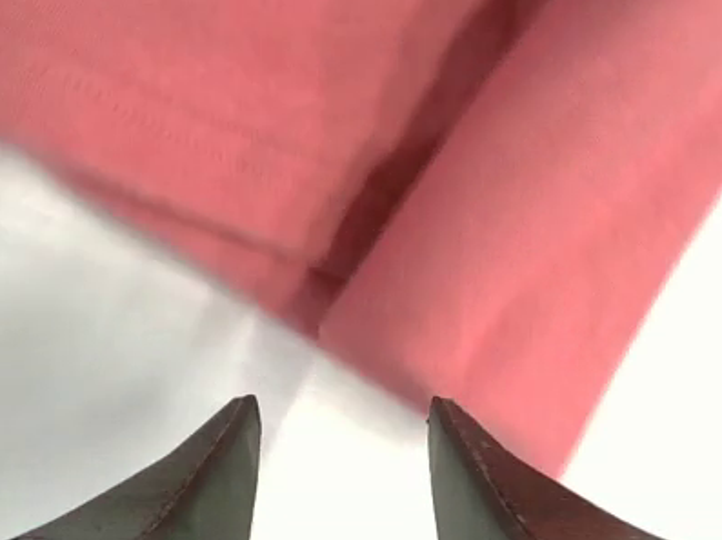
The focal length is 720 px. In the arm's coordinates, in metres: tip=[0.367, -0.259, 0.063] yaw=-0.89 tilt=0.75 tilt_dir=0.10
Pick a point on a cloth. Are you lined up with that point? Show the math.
Cloth: pixel (444, 117)
Where the gripper would land if lowered straight down: (264, 360)
Offset right in the image ≈ 0.046 m
Offset up in the image ≈ 0.060 m
Image right, in the arm's axes = (cos(yaw), sin(yaw)) = (cos(-0.89), sin(-0.89)) = (0.629, -0.777)
Image up, in the arm's axes = (-sin(yaw), cos(yaw)) = (0.777, 0.629)
Move = offset right * image right + offset up * image up = 0.046 * (0.629, -0.777) + 0.060 * (0.777, 0.629) = (0.076, 0.002) m
New position = tip + move = (0.367, -0.259) + (0.076, 0.002) = (0.443, -0.257) m
Distance to move = sqrt(0.076^2 + 0.002^2) = 0.076 m
Lined up (within 0.02 m)? 0.076 >= 0.02, so no
